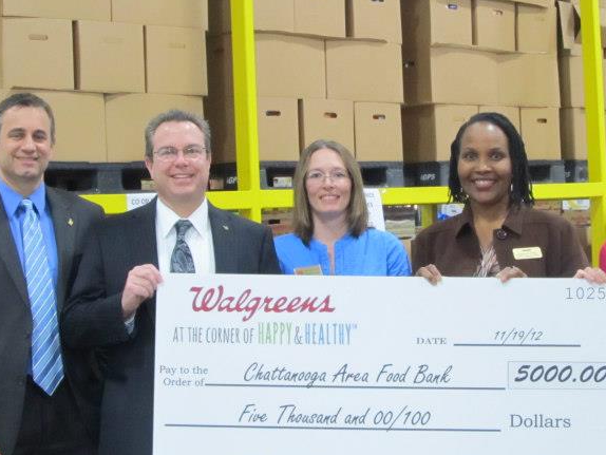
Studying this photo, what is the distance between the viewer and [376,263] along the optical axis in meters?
3.38

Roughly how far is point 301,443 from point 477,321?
1.94ft

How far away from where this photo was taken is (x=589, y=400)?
2.99 m

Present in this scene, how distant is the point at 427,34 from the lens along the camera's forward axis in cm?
584

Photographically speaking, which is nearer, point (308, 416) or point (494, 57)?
point (308, 416)

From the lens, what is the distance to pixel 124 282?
121 inches

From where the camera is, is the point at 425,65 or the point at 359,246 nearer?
the point at 359,246

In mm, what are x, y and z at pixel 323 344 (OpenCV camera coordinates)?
(58, 326, 3059)

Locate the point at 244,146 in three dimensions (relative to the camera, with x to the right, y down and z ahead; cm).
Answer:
(-27, -38, 506)

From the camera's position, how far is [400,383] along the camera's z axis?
120 inches

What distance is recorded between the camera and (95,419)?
3.33m

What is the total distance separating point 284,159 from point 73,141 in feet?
3.56

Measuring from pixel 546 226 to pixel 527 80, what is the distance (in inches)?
133

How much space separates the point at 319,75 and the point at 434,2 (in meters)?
0.93

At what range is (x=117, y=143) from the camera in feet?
15.6

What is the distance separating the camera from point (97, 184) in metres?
4.70

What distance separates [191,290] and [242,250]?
0.25 m

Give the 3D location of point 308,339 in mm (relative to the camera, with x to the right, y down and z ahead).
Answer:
(17, 310, 3056)

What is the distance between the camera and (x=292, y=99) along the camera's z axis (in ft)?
17.3

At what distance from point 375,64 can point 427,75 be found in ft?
1.44

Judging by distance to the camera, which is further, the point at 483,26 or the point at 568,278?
the point at 483,26
